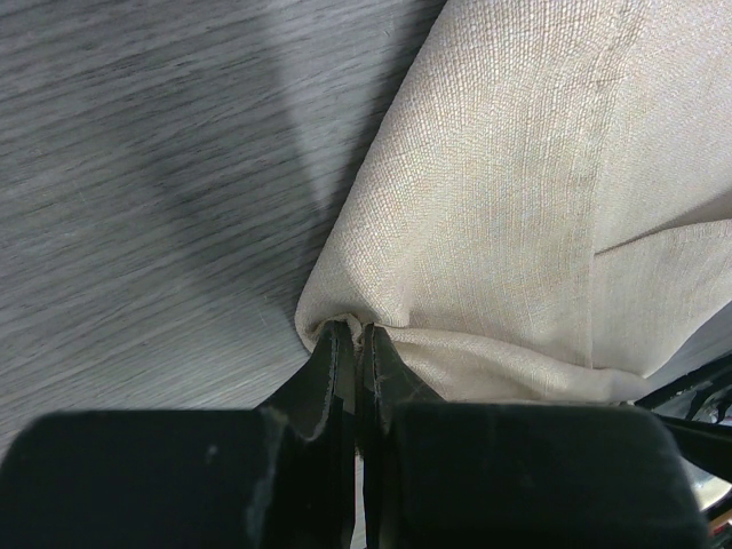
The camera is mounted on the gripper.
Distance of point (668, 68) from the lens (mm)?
139 millimeters, roughly.
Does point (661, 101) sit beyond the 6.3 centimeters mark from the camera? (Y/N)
Y.
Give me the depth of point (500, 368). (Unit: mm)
It's 185 millimeters away.
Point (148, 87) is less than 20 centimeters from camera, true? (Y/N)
Y.
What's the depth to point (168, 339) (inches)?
Point (168, 339) sits about 5.2 inches away.
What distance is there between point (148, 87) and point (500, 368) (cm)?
Somewhere around 15.8 centimeters.
